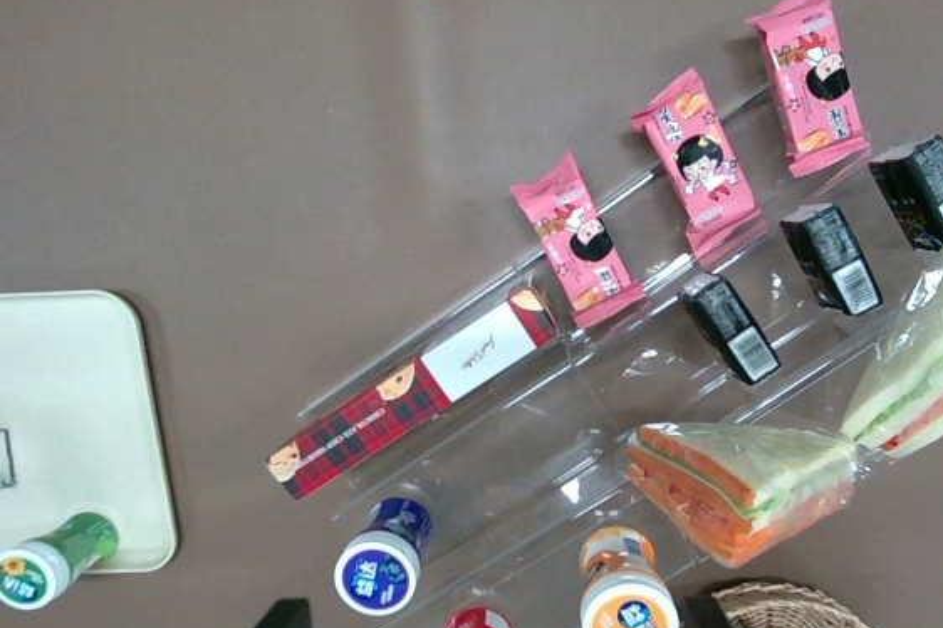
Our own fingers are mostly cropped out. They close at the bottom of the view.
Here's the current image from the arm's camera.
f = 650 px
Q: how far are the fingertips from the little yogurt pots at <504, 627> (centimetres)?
32.2 centimetres
